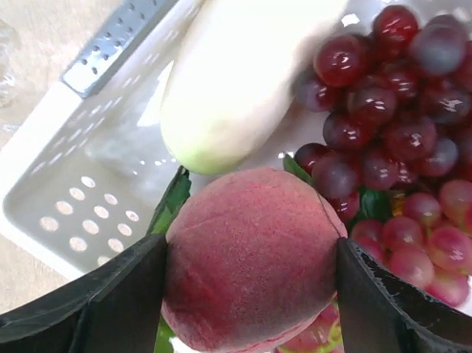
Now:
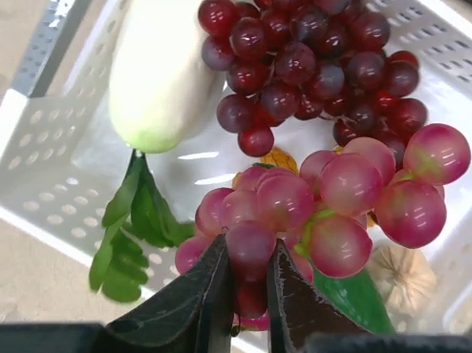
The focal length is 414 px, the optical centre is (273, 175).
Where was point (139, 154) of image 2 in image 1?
[184, 171]
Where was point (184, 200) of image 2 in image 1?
hidden
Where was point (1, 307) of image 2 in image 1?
out of view
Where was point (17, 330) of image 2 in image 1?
on the gripper
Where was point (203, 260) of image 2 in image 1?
on the gripper
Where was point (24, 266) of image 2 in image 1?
out of view
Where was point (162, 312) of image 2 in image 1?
on the gripper
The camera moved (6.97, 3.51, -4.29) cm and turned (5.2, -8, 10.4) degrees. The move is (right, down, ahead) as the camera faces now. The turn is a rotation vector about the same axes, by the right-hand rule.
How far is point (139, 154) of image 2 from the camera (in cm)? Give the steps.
Match in image 1: (184, 171)
Lens distortion: small
With the camera's turn undone = (184, 171) rotated by (-5.2, 8, -10.4) degrees = (247, 219)
Disparity in x = 247 - 139 = 108 px
Pixels from centre = 247 - 273 = -26 px
Depth = (focal length * move right - pixels from centre * move ahead) / disparity = (414 * 6.97 - (-26) * (-4.29)) / 108 = (2885.58 - 111.54) / 108 = 2774.04 / 108 = 25.7 cm
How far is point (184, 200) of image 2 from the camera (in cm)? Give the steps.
Match in image 1: hidden, so can't triangulate
Depth: about 29.9 cm
